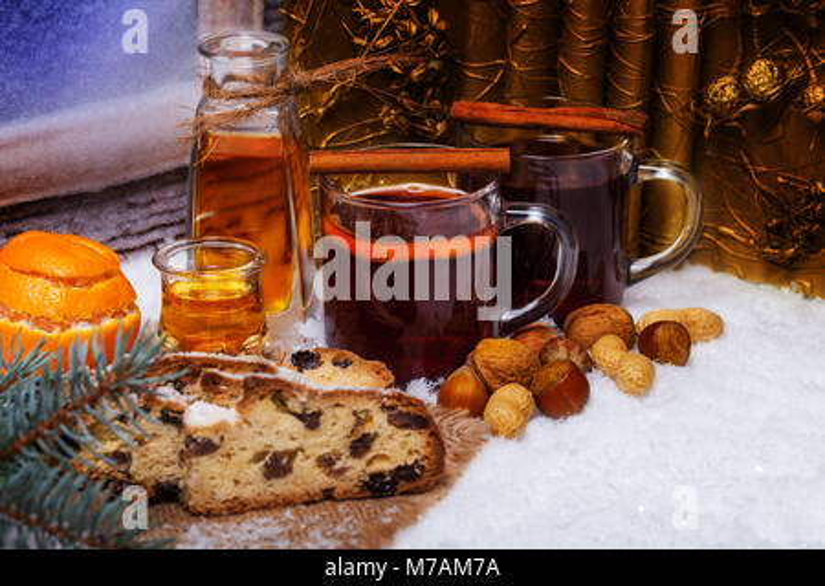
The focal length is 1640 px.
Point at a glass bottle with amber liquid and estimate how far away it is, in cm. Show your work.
Position in the image: (252, 163)
Edge pixels: (230, 32), (281, 310)
Size in pixels = √((281 - 230)² + (310 - 32)²) = 283 px
Actual size ≈ 13.4 cm
Depth = focal length × actual size / size in pixels = 1640 × 13.4 / 283 = 77.7 cm
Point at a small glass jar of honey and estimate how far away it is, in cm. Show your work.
Position in the image: (211, 295)
Edge pixels: (193, 240), (230, 352)
Size in pixels = √((230 - 193)² + (352 - 240)²) = 118 px
Actual size ≈ 5.2 cm
Depth = focal length × actual size / size in pixels = 1640 × 5.2 / 118 = 72.3 cm
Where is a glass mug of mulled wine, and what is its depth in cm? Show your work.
Position in the image: (426, 266)
Edge pixels: (319, 271), (574, 260)
Size in pixels = √((574 - 319)² + (271 - 260)²) = 255 px
Actual size ≈ 11.4 cm
Depth = focal length × actual size / size in pixels = 1640 × 11.4 / 255 = 73.3 cm
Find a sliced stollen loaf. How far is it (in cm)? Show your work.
Position in the image: (275, 433)
Edge pixels: (99, 436), (437, 433)
Size in pixels = √((437 - 99)² + (436 - 433)²) = 338 px
Actual size ≈ 13.8 cm
Depth = focal length × actual size / size in pixels = 1640 × 13.8 / 338 = 67.0 cm
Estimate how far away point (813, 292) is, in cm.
83.4
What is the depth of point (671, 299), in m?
0.843
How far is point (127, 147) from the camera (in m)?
0.859
